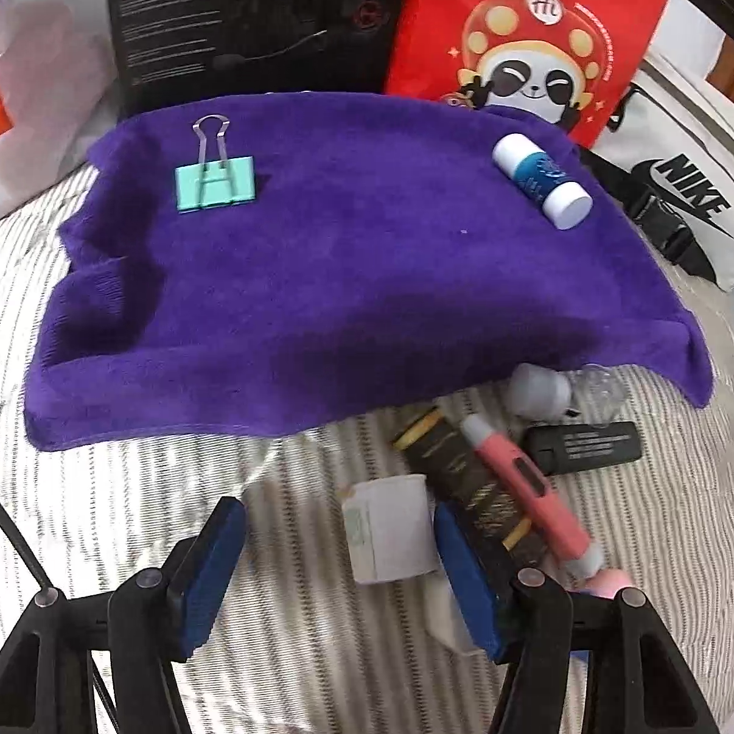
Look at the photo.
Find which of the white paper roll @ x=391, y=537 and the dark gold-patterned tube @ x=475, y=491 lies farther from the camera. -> The dark gold-patterned tube is farther.
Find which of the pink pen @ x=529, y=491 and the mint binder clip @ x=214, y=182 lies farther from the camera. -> The mint binder clip is farther.
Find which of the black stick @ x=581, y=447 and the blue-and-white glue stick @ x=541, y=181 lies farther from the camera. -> The blue-and-white glue stick is farther.
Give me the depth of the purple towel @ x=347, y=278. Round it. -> Roughly 16cm.
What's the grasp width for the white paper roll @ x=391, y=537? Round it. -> 3cm
